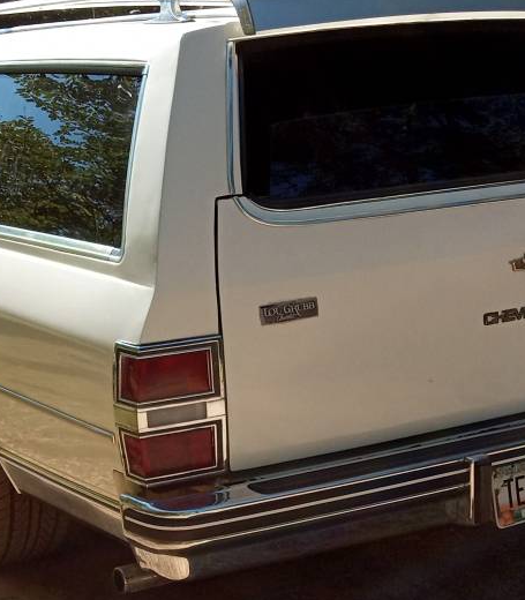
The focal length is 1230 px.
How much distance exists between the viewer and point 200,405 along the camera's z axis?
3063 mm

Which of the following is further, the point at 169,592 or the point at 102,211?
the point at 169,592

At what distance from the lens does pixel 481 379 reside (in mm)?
3459

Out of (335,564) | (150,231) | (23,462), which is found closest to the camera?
(150,231)

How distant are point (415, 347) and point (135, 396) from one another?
2.61 feet

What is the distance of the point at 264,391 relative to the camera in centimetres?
313

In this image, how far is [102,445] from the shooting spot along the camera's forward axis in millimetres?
3198

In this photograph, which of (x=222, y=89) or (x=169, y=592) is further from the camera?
(x=169, y=592)

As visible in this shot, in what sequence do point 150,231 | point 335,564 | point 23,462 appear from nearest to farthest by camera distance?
point 150,231 < point 23,462 < point 335,564

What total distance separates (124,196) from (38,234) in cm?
48

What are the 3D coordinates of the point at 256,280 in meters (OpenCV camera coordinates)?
(-0.01, -0.05, 3.10)

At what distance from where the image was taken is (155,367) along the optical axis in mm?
3018

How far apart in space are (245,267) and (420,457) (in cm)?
71

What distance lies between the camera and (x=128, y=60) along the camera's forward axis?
11.1ft

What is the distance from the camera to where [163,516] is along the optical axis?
9.90ft

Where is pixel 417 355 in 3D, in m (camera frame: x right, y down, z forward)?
(0.41, 0.15, 3.34)

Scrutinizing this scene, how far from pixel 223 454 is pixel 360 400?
41 cm

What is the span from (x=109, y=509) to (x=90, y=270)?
642 millimetres

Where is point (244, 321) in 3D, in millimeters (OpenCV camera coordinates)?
(-46, 53, 3089)

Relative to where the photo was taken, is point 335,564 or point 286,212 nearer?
point 286,212

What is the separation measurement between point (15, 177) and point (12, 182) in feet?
0.08

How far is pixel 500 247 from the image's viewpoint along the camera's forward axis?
3417mm

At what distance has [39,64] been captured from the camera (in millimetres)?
3901
